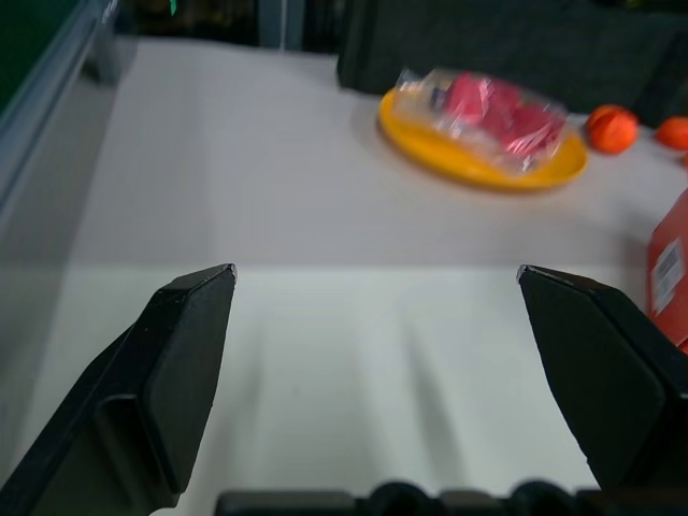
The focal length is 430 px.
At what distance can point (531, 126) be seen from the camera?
340 mm

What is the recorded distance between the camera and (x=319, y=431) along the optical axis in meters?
0.162

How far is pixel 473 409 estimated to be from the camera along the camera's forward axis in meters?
0.177

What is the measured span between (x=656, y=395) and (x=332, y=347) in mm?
141

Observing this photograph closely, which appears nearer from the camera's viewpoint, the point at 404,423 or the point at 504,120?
the point at 404,423

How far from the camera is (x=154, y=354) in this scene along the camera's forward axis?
64 mm

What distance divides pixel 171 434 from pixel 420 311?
0.163 m

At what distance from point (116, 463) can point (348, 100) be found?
0.402 metres

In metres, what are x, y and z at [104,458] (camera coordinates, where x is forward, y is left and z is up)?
(0.058, 0.033, -0.028)

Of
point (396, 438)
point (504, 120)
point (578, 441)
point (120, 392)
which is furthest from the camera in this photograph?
point (504, 120)

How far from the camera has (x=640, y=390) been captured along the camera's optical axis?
6.4cm

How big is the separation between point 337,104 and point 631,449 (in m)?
0.386

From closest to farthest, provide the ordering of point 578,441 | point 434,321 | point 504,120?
point 578,441
point 434,321
point 504,120

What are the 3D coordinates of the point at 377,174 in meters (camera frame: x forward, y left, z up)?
(0.318, -0.026, 0.064)

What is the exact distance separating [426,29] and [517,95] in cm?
10.3

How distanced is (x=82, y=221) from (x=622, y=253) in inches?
13.32

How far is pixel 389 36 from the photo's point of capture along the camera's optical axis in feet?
1.288

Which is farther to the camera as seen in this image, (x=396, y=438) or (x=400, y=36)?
(x=400, y=36)

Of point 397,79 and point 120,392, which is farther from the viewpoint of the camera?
point 397,79

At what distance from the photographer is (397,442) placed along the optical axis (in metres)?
0.163

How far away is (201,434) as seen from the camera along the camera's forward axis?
0.078m

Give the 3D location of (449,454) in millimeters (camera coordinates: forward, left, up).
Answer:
(161, -41, -75)

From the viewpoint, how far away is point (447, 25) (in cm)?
38.4
